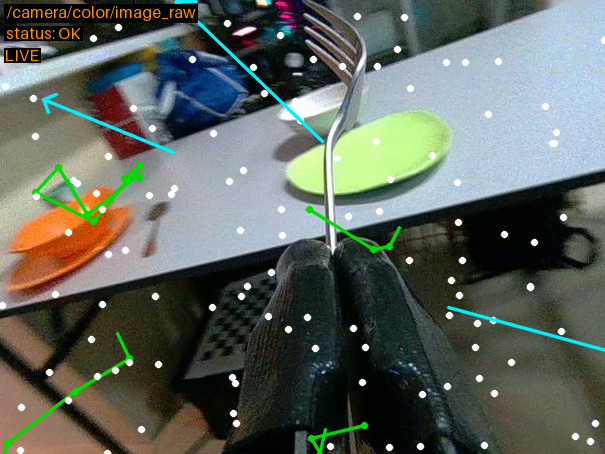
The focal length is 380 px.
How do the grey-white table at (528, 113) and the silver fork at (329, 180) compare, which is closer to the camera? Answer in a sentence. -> For the grey-white table at (528, 113) versus the silver fork at (329, 180), closer to the camera is the silver fork.
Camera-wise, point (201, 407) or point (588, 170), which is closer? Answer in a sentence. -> Of point (201, 407) and point (588, 170), the camera is closer to point (588, 170).
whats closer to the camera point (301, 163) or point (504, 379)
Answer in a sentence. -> Between point (301, 163) and point (504, 379), the lens is nearest to point (301, 163).
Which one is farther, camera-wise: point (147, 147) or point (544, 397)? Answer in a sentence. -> Of point (147, 147) and point (544, 397), the one farther from the camera is point (147, 147).
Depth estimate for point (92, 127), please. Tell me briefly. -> The camera is separated from point (92, 127) by 1.122 meters.
